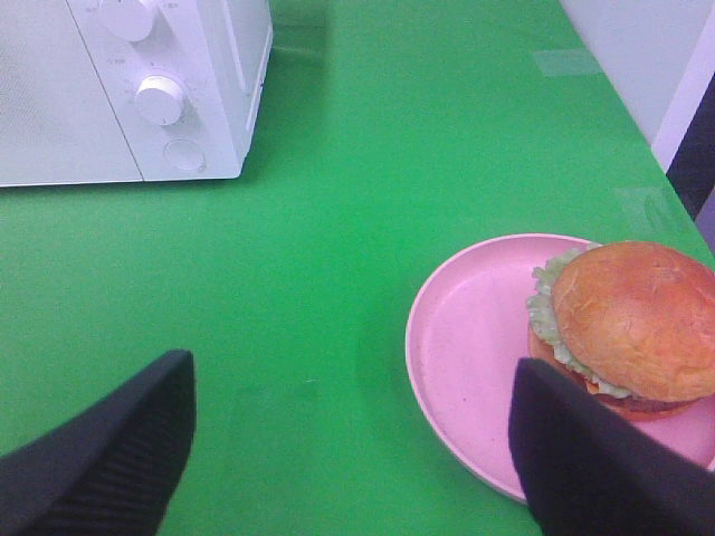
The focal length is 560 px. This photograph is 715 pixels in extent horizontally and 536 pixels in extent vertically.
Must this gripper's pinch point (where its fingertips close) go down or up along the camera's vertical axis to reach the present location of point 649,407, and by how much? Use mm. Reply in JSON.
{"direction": "down", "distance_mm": 54}

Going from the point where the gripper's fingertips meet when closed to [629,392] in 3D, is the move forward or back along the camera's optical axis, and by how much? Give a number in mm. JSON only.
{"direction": "forward", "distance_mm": 171}

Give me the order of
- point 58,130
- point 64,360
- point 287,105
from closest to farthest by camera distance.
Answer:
point 64,360
point 58,130
point 287,105

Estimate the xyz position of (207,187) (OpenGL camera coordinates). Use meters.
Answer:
(-0.143, 0.056, -0.529)

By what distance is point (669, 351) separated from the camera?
27.4 centimetres

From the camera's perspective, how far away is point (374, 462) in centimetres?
34.1

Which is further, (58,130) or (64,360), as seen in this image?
(58,130)

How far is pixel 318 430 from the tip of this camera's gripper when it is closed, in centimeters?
25.3

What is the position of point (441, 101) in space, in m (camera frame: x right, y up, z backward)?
(0.090, 0.157, -0.602)

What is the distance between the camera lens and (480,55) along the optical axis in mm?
660

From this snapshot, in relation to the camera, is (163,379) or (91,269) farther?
(91,269)

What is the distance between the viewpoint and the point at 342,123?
0.58 metres

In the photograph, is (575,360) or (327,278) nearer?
(575,360)

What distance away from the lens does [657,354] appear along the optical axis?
0.909 feet

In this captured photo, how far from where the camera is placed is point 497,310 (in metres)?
0.40

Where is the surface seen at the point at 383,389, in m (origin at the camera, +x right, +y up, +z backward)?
(0.017, -0.095, -0.374)

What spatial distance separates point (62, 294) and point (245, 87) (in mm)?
244

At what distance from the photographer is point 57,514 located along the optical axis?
0.07 metres

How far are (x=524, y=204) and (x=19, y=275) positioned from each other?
0.43 metres

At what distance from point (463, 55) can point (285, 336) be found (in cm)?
42.6

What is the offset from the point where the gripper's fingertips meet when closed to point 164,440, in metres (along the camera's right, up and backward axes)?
(-0.034, -0.002, 0.023)

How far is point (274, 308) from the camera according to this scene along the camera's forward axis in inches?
16.72

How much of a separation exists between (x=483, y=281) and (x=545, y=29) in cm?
42.3

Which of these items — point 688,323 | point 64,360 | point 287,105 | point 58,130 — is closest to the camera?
point 688,323

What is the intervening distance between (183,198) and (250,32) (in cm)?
18.9

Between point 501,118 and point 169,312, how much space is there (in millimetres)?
373

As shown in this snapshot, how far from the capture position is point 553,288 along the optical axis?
0.33 meters
